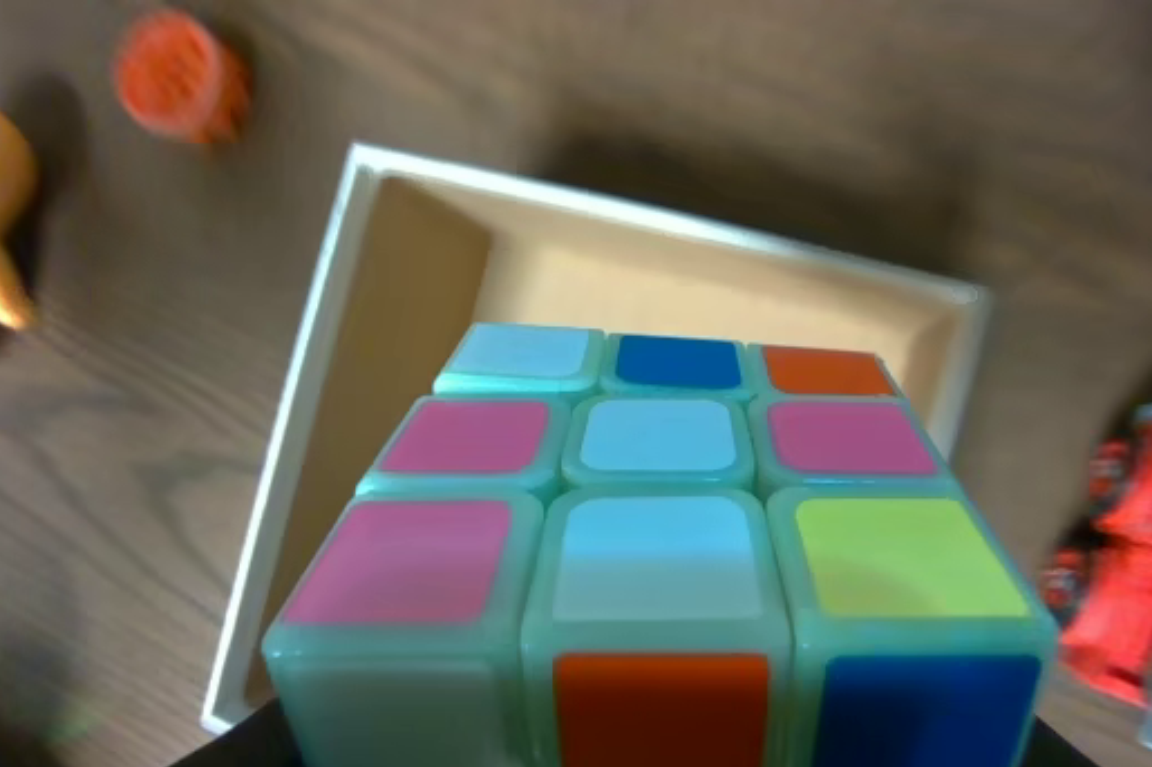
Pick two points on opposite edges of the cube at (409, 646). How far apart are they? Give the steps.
Real size ≈ 1.9 cm
Opposite edges: (265, 642), (515, 650)
Size in pixels = √((515 − 265)² + (650 − 642)²) = 250 px
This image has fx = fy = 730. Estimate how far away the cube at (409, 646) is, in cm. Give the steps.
Depth = focal length × real size / size in pixels = 730 × 1.9 / 250 = 5.5 cm
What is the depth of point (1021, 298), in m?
0.278
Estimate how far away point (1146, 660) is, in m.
0.212
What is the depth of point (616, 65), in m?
0.311
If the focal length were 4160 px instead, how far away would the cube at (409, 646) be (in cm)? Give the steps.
Depth = focal length × real size / size in pixels = 4160 × 1.9 / 250 = 31.6 cm
